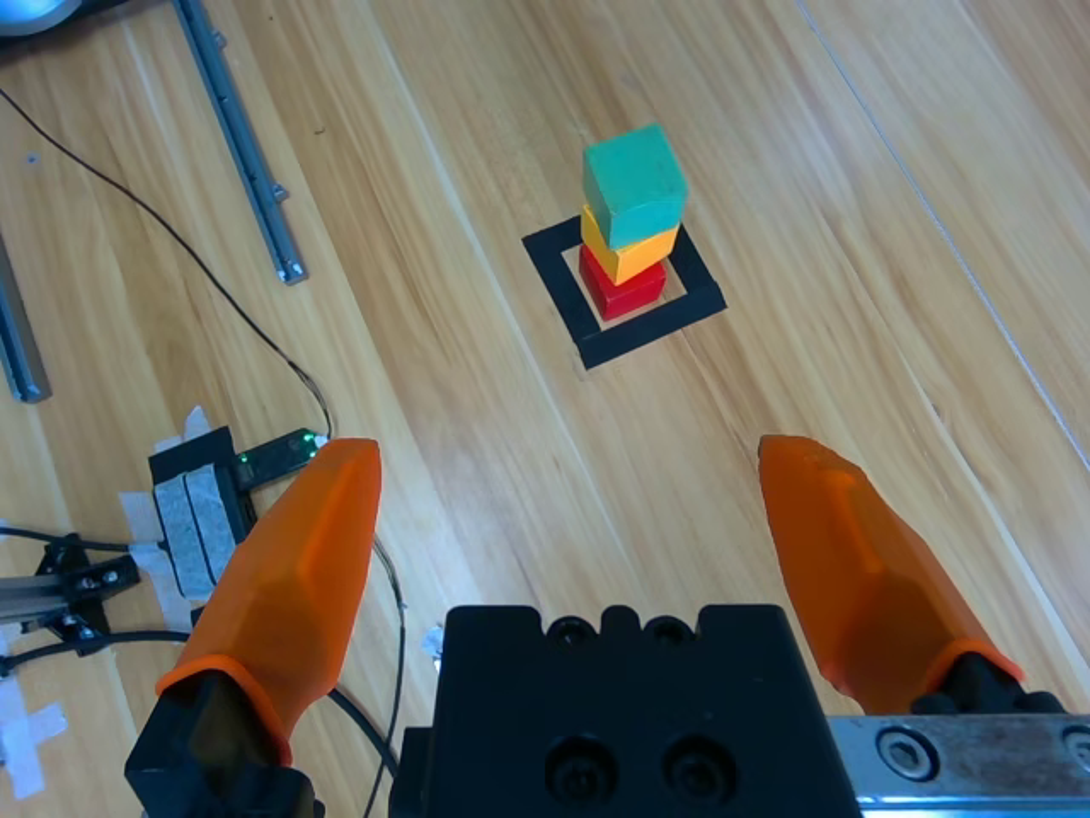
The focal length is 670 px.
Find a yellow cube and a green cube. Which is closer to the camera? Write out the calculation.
Yellow cube: pixel (625, 263), depth ≈ 37.2 cm
Green cube: pixel (634, 183), depth ≈ 32.6 cm
Comparison: 32.6 < 37.2
Answer: green cube
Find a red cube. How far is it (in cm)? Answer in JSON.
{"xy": [615, 299], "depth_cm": 41.2}
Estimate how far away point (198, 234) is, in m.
0.460
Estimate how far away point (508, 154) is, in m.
0.464
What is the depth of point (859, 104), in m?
0.462
